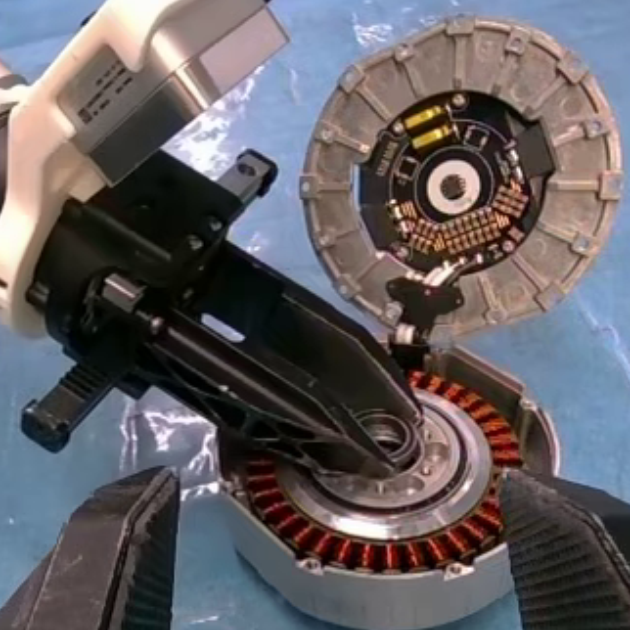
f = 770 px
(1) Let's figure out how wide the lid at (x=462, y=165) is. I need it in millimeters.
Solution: 89 millimeters
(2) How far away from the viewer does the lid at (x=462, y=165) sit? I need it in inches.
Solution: 9 inches
